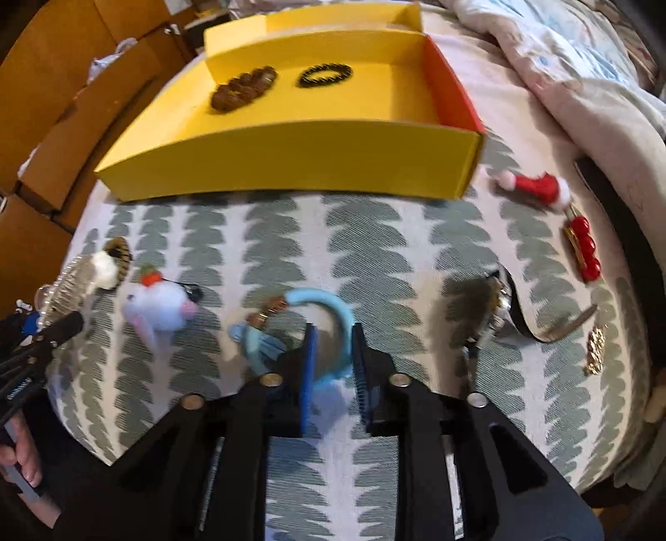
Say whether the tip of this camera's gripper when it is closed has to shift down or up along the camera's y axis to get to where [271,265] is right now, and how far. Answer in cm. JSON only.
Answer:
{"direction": "up", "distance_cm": 3.8}

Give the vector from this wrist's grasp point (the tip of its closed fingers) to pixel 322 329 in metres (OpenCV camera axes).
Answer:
(-0.005, 0.000, 0.020)

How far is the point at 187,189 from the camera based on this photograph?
187 millimetres

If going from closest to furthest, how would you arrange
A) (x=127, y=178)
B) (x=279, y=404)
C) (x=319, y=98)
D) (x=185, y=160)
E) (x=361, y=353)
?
(x=279, y=404) → (x=361, y=353) → (x=185, y=160) → (x=127, y=178) → (x=319, y=98)

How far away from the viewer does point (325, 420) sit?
13.0 centimetres

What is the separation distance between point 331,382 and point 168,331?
0.129 m

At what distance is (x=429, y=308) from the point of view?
14.3 cm

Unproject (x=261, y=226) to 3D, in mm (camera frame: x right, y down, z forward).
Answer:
(-49, -30, 181)

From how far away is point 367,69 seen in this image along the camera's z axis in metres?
0.251

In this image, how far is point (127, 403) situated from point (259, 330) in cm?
14.7

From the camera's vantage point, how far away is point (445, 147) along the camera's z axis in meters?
0.114

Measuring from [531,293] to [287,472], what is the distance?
195 millimetres

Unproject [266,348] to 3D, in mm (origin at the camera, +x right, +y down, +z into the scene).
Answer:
(-37, 48, 146)

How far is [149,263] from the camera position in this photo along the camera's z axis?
195 mm

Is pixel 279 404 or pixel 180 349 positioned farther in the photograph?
pixel 180 349

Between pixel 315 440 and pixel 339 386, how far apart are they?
0.038m

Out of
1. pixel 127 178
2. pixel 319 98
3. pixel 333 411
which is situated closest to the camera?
pixel 333 411

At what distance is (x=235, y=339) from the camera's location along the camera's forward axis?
154mm

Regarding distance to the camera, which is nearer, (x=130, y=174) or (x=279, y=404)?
(x=279, y=404)

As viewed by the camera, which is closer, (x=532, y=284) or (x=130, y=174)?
(x=532, y=284)

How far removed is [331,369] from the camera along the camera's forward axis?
0.138 metres

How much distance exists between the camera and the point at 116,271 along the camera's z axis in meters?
0.175

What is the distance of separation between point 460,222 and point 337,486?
18.6cm

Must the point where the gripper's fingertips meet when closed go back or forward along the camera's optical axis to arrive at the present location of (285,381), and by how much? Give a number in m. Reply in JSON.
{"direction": "back", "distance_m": 0.049}

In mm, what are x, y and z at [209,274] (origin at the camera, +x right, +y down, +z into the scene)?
(-90, 6, 179)

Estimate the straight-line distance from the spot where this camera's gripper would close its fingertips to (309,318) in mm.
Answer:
27

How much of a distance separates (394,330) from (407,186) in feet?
0.286
